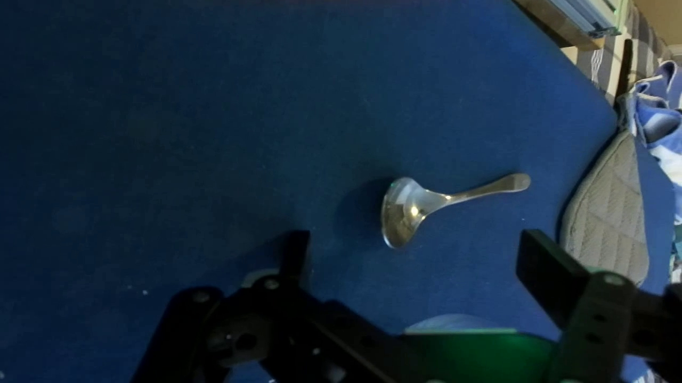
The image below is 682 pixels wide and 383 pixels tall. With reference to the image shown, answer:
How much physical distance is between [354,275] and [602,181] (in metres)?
0.327

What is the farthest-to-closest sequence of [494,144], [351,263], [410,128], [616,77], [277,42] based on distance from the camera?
[616,77], [494,144], [410,128], [351,263], [277,42]

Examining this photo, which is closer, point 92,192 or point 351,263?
point 92,192

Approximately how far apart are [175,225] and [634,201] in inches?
20.16

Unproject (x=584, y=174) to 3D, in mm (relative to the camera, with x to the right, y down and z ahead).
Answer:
(228, -17, 370)

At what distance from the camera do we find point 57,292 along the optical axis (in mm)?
104

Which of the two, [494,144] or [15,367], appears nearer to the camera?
[15,367]

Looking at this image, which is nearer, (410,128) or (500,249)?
(410,128)

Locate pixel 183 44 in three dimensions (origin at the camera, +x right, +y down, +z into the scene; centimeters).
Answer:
(-4.9, -4.5, 11.9)

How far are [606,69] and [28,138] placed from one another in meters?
0.993

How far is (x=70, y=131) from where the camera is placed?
0.103 metres

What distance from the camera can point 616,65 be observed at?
0.853m

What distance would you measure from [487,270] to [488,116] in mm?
101

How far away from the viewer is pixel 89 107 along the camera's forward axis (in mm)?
105

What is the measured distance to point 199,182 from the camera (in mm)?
126

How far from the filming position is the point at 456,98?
0.719 feet

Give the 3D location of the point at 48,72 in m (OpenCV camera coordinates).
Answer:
(-0.075, -0.031, 0.099)

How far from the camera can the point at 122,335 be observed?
115mm

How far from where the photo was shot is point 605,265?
0.404m

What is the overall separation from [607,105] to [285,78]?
38.6 cm

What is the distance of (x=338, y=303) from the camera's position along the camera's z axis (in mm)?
97

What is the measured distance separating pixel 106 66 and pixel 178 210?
0.148ft

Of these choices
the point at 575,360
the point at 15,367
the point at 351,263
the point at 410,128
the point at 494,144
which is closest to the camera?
the point at 575,360
